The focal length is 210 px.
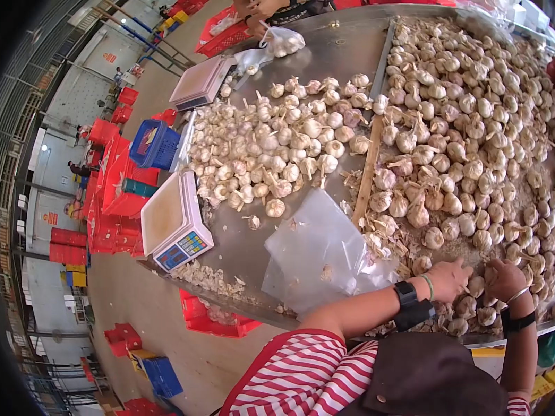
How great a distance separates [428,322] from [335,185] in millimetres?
437

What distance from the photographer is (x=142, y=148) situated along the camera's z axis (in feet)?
3.158

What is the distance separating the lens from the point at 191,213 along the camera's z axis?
27.14 inches

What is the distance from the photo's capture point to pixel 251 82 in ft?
2.874

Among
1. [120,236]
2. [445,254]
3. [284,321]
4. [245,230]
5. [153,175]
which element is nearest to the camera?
[445,254]

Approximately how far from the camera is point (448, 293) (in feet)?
0.952

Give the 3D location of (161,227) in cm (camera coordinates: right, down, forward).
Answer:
(-44.3, 7.1, 72.0)

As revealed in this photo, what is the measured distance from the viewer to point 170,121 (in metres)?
1.509

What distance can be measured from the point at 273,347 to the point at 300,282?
26.9 centimetres

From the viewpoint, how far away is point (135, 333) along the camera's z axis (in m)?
2.330

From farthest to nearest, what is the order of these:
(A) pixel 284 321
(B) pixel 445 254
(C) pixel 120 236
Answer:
(C) pixel 120 236, (A) pixel 284 321, (B) pixel 445 254

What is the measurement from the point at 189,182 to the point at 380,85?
2.410 feet

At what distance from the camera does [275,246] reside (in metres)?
0.592

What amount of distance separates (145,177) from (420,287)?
1546mm

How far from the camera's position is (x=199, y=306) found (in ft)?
5.115

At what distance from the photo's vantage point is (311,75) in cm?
79.3

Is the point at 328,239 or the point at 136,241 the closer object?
the point at 328,239

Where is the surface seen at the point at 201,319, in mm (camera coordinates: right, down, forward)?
(-632, 888, 1478)

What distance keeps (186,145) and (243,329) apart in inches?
43.55

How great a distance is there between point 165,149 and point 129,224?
5.380 feet

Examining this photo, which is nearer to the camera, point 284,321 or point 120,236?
point 284,321

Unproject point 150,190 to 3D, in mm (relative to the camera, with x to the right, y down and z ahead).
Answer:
(-606, -85, 881)

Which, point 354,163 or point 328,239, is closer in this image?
point 328,239
